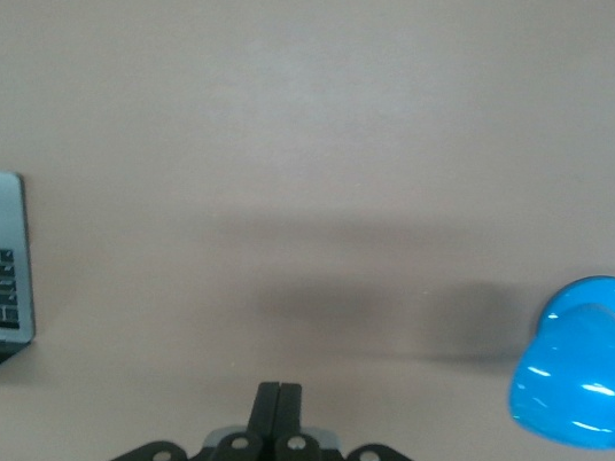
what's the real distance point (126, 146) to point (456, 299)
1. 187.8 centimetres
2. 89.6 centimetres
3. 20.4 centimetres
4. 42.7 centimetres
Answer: 4.
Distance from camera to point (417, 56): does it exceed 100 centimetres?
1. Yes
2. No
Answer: 2.
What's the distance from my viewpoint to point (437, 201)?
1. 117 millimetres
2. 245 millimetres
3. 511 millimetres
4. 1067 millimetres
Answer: 3.
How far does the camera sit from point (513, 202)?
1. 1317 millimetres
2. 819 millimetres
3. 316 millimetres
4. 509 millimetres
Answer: 4.
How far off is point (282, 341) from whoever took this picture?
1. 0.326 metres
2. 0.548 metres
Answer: 2.
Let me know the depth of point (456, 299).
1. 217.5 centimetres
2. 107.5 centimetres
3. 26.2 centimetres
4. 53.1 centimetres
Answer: 4.
